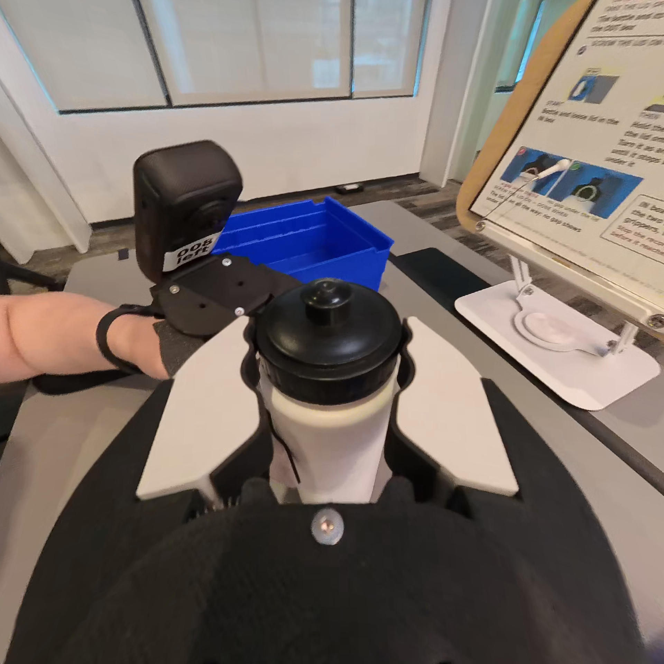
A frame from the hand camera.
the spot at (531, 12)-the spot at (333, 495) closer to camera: the spot at (333, 495)
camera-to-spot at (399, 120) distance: 284 cm
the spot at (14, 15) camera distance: 160 cm
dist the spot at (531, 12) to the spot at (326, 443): 467 cm
